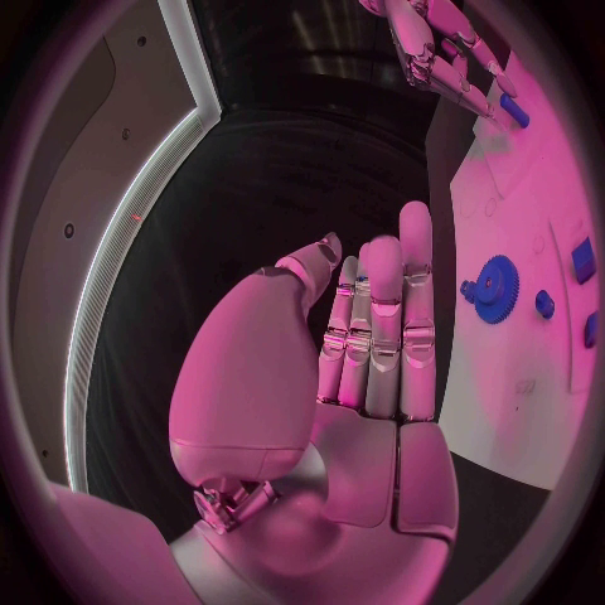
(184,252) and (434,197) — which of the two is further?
(184,252)

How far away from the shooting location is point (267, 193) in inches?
29.22

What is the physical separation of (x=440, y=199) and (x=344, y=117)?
1010mm

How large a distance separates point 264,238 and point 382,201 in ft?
1.767

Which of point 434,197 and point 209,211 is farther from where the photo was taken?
point 209,211

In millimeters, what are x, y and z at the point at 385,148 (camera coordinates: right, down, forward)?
(463, -725, 788)

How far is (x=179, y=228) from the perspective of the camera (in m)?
0.758

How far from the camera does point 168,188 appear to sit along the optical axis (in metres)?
0.891

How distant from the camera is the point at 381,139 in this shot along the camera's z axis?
32.04 inches

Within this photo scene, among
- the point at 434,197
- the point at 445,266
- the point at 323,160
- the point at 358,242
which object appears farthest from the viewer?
the point at 323,160

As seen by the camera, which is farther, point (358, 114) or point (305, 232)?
point (358, 114)

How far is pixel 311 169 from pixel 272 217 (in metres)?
0.297

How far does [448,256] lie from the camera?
0.249 m

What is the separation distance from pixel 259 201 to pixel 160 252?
0.593 m

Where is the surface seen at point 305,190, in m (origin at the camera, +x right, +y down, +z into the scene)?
(0.001, -0.410, 0.724)

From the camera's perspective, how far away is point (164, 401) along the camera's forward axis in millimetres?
531

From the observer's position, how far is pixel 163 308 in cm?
64.5

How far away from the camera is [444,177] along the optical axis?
287 millimetres

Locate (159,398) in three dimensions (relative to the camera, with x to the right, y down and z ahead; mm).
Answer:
(-615, 321, 533)

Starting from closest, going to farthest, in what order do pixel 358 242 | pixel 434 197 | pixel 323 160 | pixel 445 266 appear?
pixel 445 266 → pixel 434 197 → pixel 358 242 → pixel 323 160

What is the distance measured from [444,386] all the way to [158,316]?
989 millimetres

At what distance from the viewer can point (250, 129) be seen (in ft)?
3.104

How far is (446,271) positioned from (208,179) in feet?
3.795
